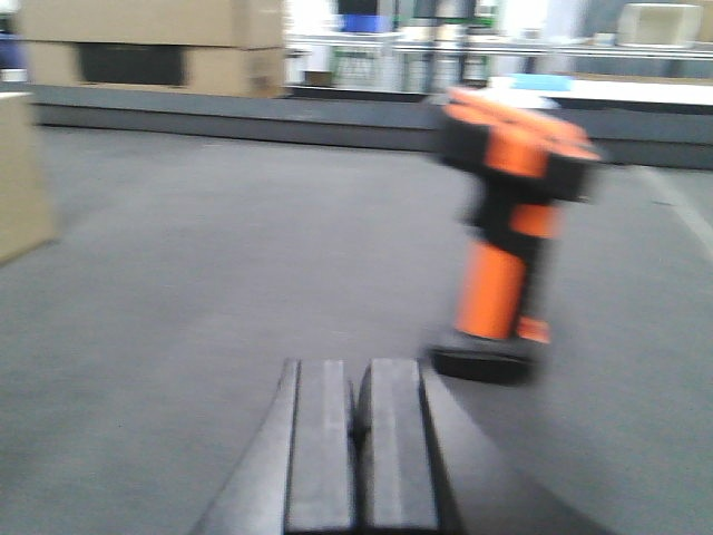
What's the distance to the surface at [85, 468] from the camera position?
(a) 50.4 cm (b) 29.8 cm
(b) 29.8 cm
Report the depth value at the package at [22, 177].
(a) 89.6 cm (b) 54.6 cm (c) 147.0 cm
(b) 54.6 cm
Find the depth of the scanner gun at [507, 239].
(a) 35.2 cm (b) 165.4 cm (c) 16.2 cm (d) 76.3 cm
(a) 35.2 cm
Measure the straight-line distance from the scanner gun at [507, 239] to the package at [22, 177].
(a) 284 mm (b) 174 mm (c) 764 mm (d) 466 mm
(d) 466 mm
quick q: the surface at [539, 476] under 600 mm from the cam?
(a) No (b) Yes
(b) Yes
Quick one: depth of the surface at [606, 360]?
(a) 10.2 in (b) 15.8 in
(b) 15.8 in
